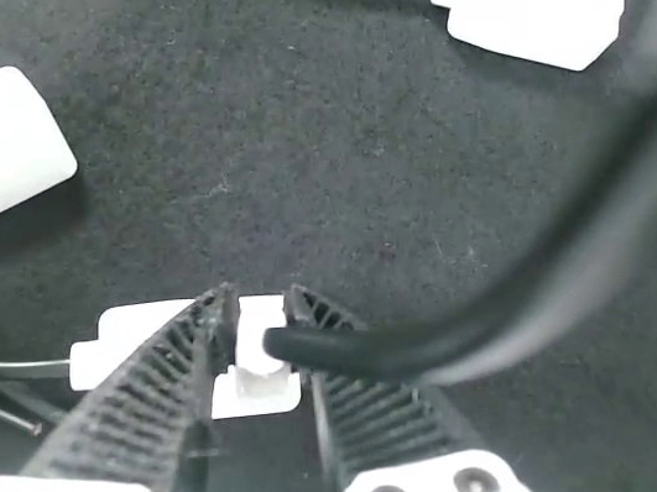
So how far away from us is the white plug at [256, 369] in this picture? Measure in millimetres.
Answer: 115 mm.
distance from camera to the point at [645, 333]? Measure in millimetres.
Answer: 173 mm.
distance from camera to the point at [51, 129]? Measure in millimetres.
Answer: 146 mm.
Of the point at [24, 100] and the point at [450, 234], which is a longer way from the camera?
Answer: The point at [450, 234].
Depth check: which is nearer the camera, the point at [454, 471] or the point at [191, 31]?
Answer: The point at [454, 471].
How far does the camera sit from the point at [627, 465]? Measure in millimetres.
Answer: 165 mm.
